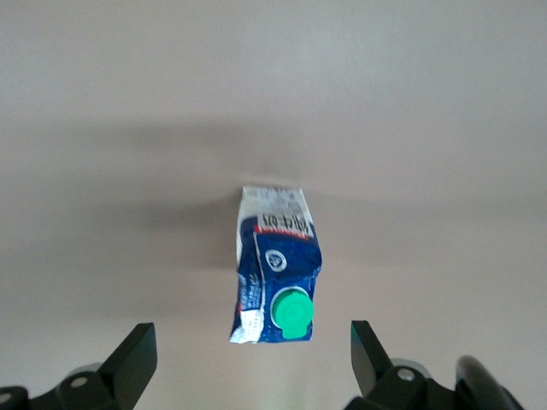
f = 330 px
Operator: What's the length of the vector from the spot at pixel (398, 146) to the spot at pixel (22, 306)?
A) 2318 millimetres
B) 551 millimetres
C) 1130 millimetres
D) 4754 millimetres
Robot: B)
Operator: Is the spot at pixel (138, 270) located more distant from the camera compared to the spot at pixel (463, 46)?
A) Yes
B) No
Robot: A)
Operator: How much distance separates the camera from the spot at pixel (385, 72)?
A) 762 millimetres
B) 1526 millimetres
C) 381 millimetres
Robot: C)
Operator: distance camera the spot at pixel (22, 306)
A) 142 millimetres
B) 820 millimetres
C) 457 millimetres
D) 255 millimetres
Robot: C)
